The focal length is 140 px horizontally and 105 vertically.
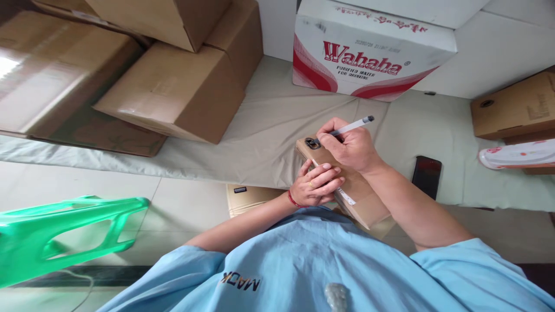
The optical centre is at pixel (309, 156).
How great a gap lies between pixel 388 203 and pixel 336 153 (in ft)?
0.486

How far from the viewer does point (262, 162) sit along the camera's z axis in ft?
1.152

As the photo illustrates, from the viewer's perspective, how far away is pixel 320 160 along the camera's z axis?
0.830 ft

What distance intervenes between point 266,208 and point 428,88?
72.7 cm

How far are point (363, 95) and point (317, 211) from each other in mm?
497

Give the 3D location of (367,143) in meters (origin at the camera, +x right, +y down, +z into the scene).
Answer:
(0.084, -0.024, 0.197)

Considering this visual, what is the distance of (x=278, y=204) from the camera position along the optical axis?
0.999ft

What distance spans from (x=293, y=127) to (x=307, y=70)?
0.201 m

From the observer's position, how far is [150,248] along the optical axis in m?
0.730

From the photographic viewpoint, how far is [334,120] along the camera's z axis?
0.202m

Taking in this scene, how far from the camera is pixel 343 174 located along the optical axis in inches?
10.08

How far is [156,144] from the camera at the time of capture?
1.022 ft

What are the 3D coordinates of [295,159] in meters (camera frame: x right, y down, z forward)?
(-0.037, 0.012, 0.364)

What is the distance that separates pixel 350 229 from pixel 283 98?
1.603 ft

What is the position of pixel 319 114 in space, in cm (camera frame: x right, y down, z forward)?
(2.9, -16.5, 40.4)

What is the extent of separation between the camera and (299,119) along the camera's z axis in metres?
0.393

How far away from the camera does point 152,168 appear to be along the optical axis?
31.7 centimetres

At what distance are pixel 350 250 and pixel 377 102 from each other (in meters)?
0.523
